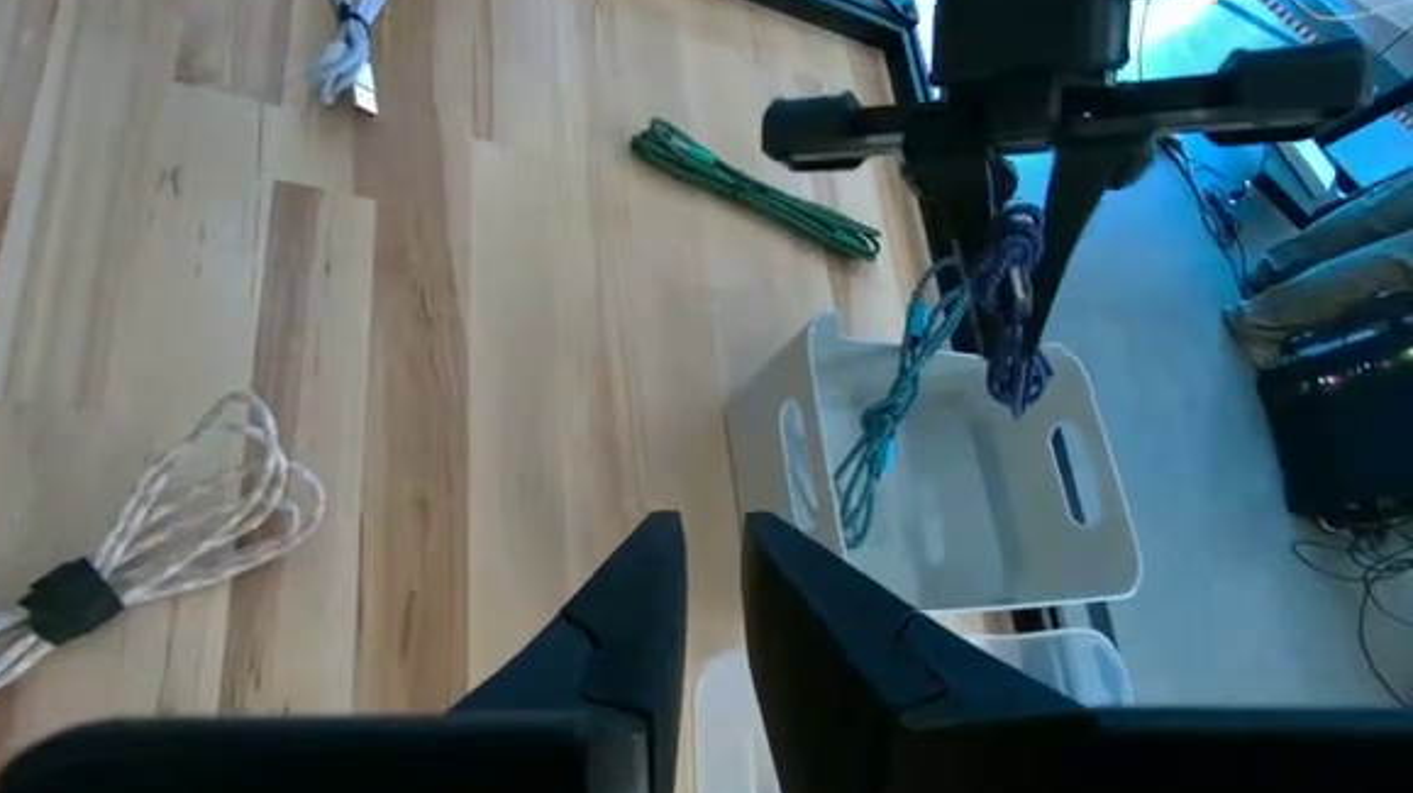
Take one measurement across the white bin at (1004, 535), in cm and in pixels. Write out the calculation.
Physical size ≈ 21.1 cm
Edges: (731, 440), (1120, 495)
Apparent size = √((1120 - 731)² + (495 - 440)²) = 393 px
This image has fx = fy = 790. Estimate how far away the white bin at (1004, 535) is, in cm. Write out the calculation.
Depth = focal length · physical size / apparent size = 790 · 21.1 / 393 = 42.4 cm
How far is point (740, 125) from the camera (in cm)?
50.0
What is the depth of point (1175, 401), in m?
2.177
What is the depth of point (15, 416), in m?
0.275
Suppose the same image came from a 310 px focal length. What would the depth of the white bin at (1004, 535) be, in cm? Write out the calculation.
Depth = focal length · physical size / apparent size = 310 · 21.1 / 393 = 16.6 cm
